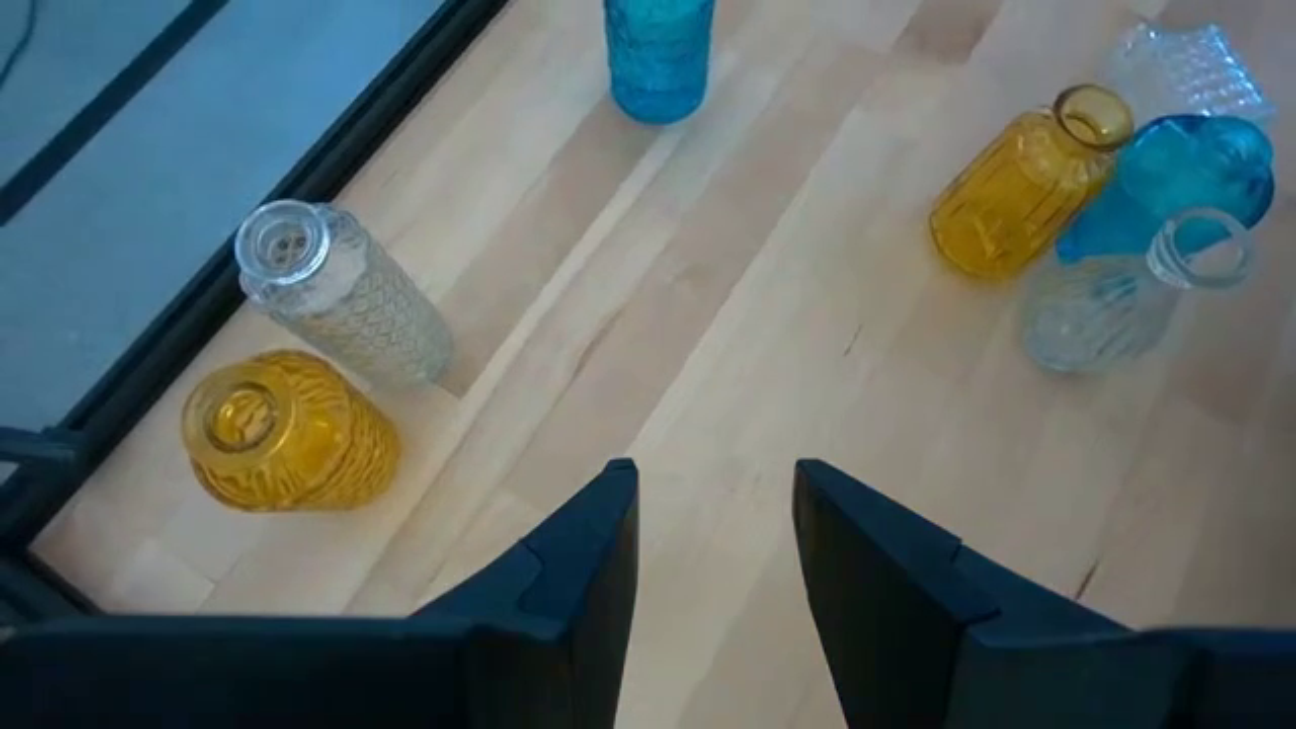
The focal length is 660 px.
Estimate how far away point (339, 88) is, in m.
1.437
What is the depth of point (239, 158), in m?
1.386
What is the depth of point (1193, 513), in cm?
34.7
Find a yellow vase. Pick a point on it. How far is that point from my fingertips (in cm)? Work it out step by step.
Where the fingertips would meet: at (714, 486), depth ≈ 11.0 cm
Yellow vase: at (1033, 179), depth ≈ 31.3 cm
Forward = object depth − fingertip depth = 31.3 − 11.0 = 20.3 cm
Right of the fingertips ≈ 17.3 cm
Down from the fingertips ≈ -11.2 cm
Total distance = √(forward² + right² + down²) = √(20.3² + 17.3² + (-11.2)²) = 28.9 cm
